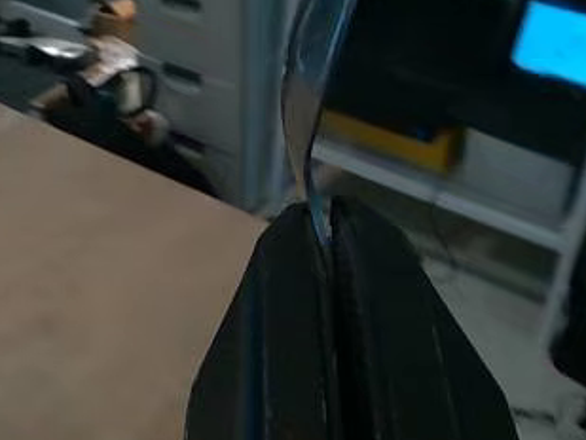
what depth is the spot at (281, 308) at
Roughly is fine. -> 3in
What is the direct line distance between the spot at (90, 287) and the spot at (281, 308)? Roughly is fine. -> 10in
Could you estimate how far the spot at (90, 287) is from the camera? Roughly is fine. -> 13in
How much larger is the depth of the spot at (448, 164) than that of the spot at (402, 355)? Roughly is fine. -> 46in
